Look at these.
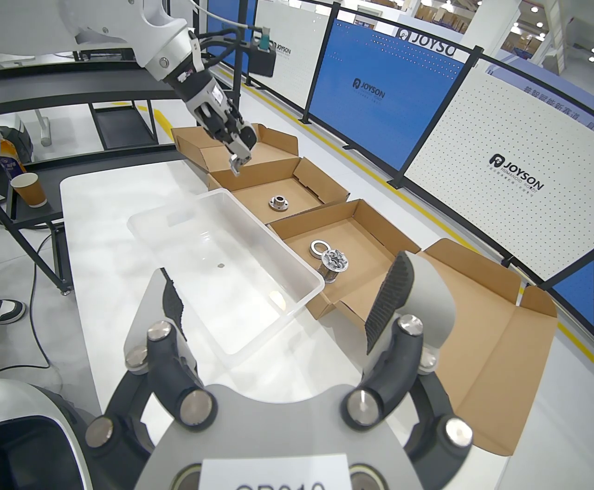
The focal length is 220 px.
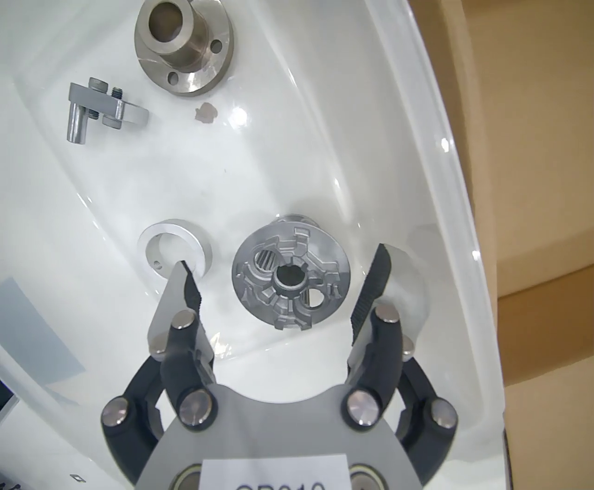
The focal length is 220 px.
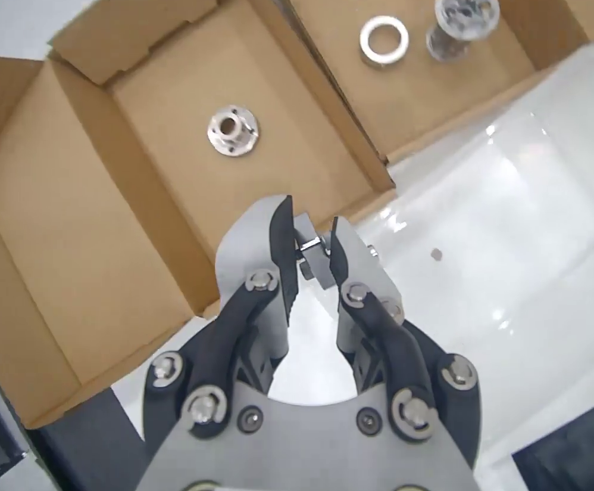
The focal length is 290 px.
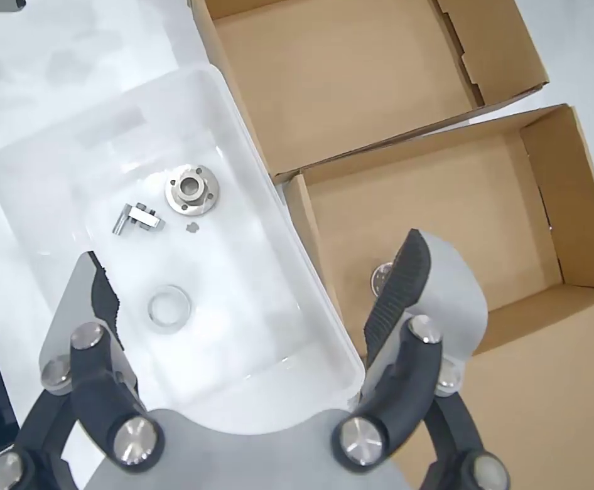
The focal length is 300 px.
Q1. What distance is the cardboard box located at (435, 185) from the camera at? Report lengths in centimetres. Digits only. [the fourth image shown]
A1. 37.0

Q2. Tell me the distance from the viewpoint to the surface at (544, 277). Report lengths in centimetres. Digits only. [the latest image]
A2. 39.7

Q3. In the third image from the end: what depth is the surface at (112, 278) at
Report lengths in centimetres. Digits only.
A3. 19.0

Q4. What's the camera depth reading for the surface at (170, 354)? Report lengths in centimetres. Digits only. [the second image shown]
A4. 7.2

